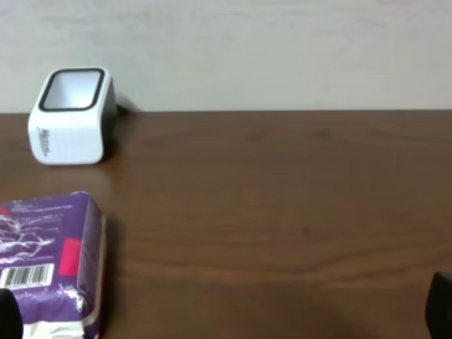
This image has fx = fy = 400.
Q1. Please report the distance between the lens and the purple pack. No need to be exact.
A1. 28 cm

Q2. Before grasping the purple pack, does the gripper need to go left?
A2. yes

